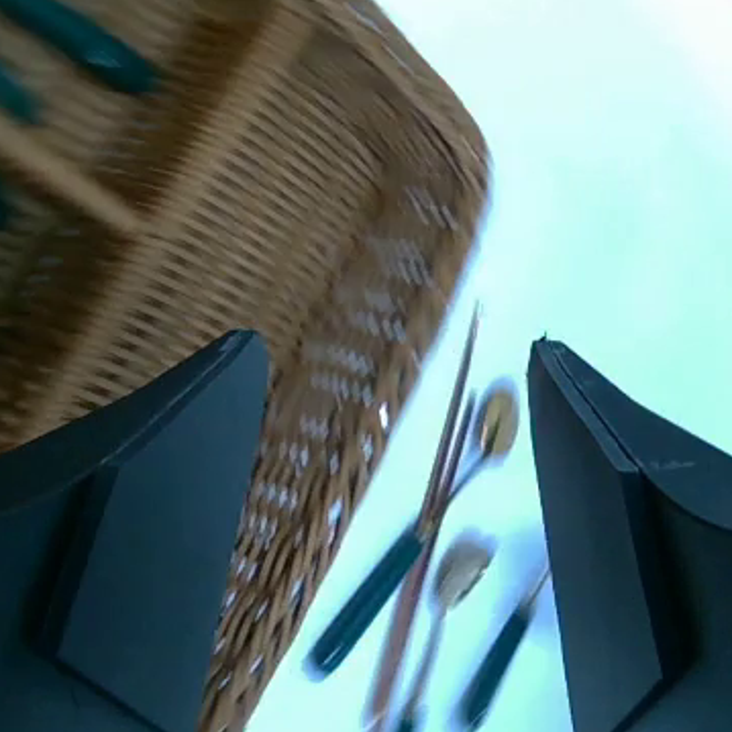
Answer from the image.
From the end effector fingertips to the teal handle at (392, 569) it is 29.4 centimetres.
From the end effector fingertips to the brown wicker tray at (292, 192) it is 18.5 centimetres.
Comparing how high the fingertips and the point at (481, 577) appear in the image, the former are higher.
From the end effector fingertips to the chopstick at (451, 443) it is 29.8 centimetres.
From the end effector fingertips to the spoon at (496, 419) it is 32.2 centimetres.
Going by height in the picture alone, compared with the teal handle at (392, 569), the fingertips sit higher.
